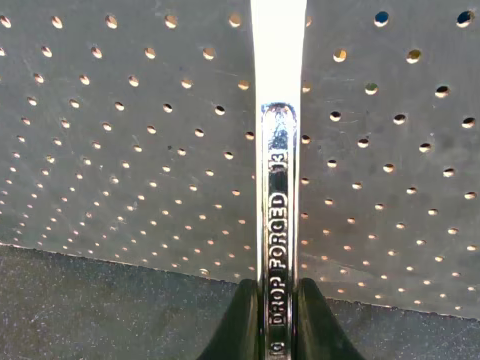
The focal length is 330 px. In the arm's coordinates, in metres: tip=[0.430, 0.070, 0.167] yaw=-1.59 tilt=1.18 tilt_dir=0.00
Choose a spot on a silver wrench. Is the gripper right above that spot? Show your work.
Silver wrench: pixel (277, 180)
Spot straight below the gripper: (268, 300)
Error right in the picture ≈ 0.003 m
Error up in the picture ≈ 0.018 m
Picture right, in the arm's axes = (cos(yaw), sin(yaw)) = (cos(-1.59), sin(-1.59)) = (-0.019, -1.000)
Picture up, in the arm's axes = (-sin(yaw), cos(yaw)) = (1.000, -0.019)
Move = error right × picture right + error up × picture up = 0.003 × (-0.019, -1.000) + 0.018 × (1.000, -0.019) = (0.018, -0.003) m
Target = tip + move = (0.430, 0.070) + (0.018, -0.003) = (0.448, 0.067) m
Distance to move = √(0.018² + (-0.003)²) = 0.018 m
Lined up (within 0.02 m)? 0.018 < 0.02, so yes
